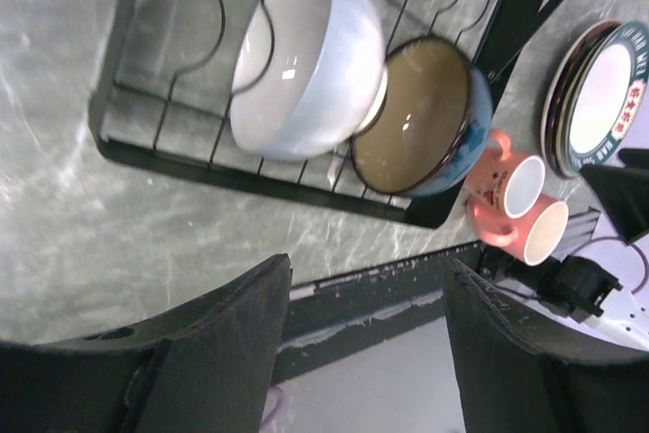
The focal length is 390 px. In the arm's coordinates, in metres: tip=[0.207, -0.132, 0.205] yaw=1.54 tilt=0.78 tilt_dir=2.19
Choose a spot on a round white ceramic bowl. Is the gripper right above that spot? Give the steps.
Round white ceramic bowl: at (314, 98)
Going straight down, the gripper lands at: (210, 151)
Offset right in the picture ≈ 0.021 m
Offset up in the picture ≈ 0.051 m
Picture right, in the arm's axes = (cos(yaw), sin(yaw)) = (cos(1.54), sin(1.54)) = (0.031, 1.000)
Picture up, in the arm's axes = (-sin(yaw), cos(yaw)) = (-1.000, 0.031)
Move = offset right × picture right + offset up × picture up = 0.021 × (0.031, 1.000) + 0.051 × (-1.000, 0.031) = (-0.050, 0.023) m
Goal = tip + move = (0.207, -0.132) + (-0.050, 0.023) = (0.157, -0.109) m
Distance to move = √((-0.050)² + 0.023²) = 0.055 m
Lined up (within 0.02 m)? 0.055 ≥ 0.02, so no
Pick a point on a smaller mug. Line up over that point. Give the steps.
Smaller mug: at (505, 178)
Going straight down, the gripper lands at: (210, 151)
Offset right in the picture ≈ 0.255 m
Offset up in the picture ≈ -0.052 m
Picture right, in the arm's axes = (cos(yaw), sin(yaw)) = (cos(1.54), sin(1.54)) = (0.031, 1.000)
Picture up, in the arm's axes = (-sin(yaw), cos(yaw)) = (-1.000, 0.031)
Move = offset right × picture right + offset up × picture up = 0.255 × (0.031, 1.000) + (-0.052) × (-1.000, 0.031) = (0.060, 0.253) m
Goal = tip + move = (0.207, -0.132) + (0.060, 0.253) = (0.267, 0.121) m
Distance to move = √(0.060² + 0.253²) = 0.260 m
Lined up to begin with (within 0.02 m)? 0.260 ≥ 0.02, so no
